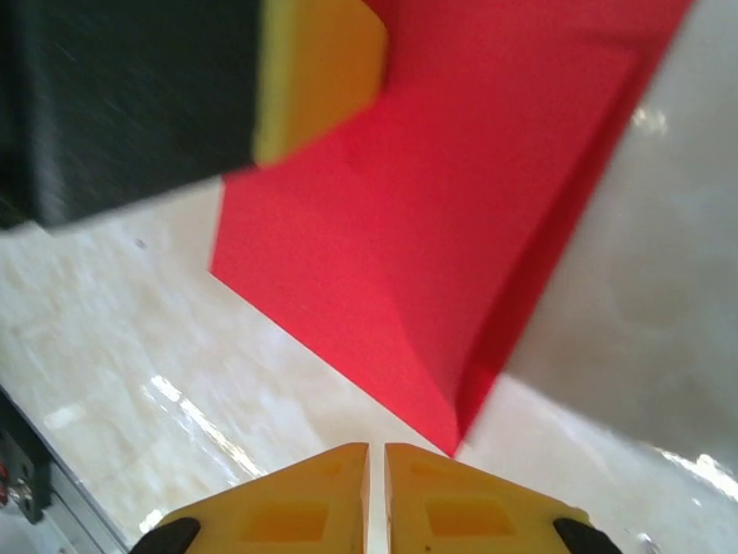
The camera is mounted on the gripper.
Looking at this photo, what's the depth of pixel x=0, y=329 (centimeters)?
Pixel x=0, y=329 sits about 29.1 cm away.
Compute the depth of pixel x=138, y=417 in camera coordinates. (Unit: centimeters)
21.7 cm from the camera.
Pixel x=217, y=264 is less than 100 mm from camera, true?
no
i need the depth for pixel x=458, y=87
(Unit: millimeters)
Roughly 98 mm.
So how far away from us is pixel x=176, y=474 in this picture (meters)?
0.210 m, roughly.
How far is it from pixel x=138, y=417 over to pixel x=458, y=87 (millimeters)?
Approximately 195 mm.
